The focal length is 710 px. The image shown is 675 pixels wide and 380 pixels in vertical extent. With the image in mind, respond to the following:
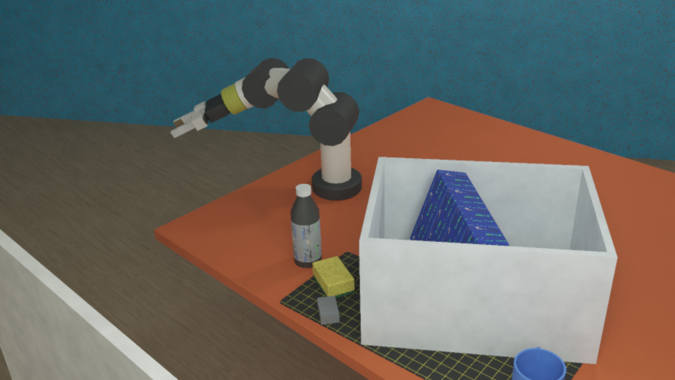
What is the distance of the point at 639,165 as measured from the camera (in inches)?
70.84

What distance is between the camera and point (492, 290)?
115.6 centimetres

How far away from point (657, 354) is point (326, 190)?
0.793 m

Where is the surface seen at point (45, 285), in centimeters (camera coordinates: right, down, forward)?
(-42.7, 13.9, 103.5)

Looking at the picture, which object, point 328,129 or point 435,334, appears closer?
point 435,334

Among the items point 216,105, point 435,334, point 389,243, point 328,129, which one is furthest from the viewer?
point 216,105

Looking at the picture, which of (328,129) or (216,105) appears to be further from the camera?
(216,105)

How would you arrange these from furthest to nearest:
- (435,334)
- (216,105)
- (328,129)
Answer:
(216,105) > (328,129) > (435,334)

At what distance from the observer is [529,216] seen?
1403 mm

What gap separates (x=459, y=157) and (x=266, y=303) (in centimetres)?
74.3

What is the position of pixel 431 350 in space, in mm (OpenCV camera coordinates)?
(164, 281, 1238)

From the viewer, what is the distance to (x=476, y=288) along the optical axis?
1158 mm

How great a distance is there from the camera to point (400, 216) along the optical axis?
57.12 inches

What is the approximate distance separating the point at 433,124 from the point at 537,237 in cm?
69.9

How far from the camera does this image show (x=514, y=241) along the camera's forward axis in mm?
1438

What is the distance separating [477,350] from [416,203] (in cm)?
33.5

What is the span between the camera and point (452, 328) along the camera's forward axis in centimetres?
120.8

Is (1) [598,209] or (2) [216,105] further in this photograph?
(2) [216,105]

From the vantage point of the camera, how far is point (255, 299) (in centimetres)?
139.8

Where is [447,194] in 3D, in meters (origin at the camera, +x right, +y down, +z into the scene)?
(0.197, 0.007, 1.263)

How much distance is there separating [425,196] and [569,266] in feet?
1.237

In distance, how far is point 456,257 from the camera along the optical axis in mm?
1134

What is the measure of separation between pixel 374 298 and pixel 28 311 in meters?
0.574
